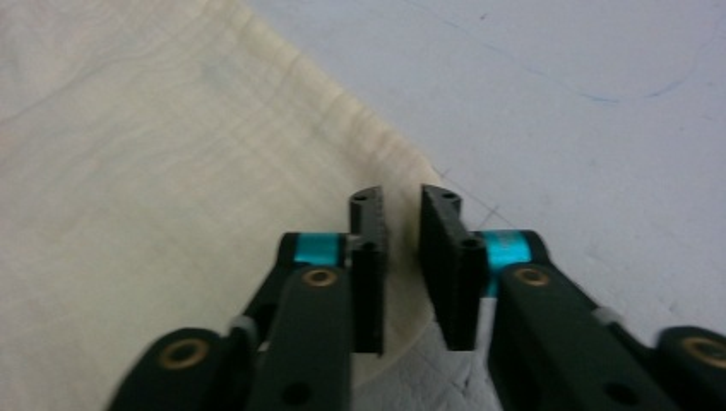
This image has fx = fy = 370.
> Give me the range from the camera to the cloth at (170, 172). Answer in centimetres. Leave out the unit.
12.6
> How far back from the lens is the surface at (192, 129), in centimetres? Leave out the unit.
13.4
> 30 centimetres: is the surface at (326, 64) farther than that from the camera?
No
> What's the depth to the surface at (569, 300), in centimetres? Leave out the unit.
6.1
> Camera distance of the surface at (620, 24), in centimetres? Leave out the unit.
15.0
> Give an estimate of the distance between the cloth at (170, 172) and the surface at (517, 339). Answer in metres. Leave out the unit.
0.117
